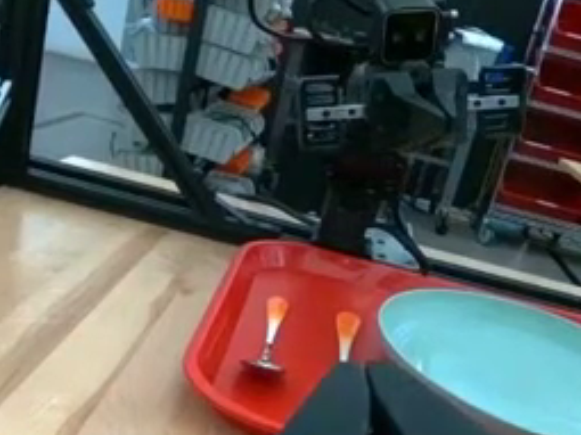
Between pixel <461, 201> and pixel <60, 256>, the one lying at greater depth is pixel <461, 201>.
Between pixel <356, 415> and pixel <370, 349>, the one lying at greater depth is pixel <370, 349>.
Between pixel <463, 354> and pixel <486, 231>, the one lying at greater depth is pixel <486, 231>.
Pixel <404, 78> lies at roughly 57.0 cm from the camera.
